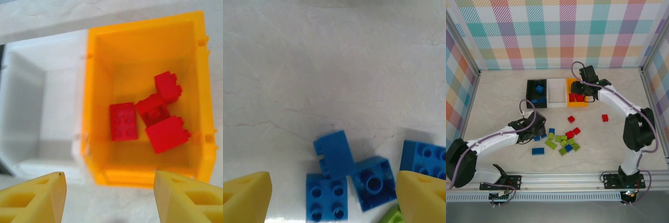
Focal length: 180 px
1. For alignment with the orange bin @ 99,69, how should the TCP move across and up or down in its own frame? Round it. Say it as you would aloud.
Left by one centimetre, up by two centimetres
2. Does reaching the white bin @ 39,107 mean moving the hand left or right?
Left
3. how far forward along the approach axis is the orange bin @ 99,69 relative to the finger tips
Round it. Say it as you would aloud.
Fourteen centimetres
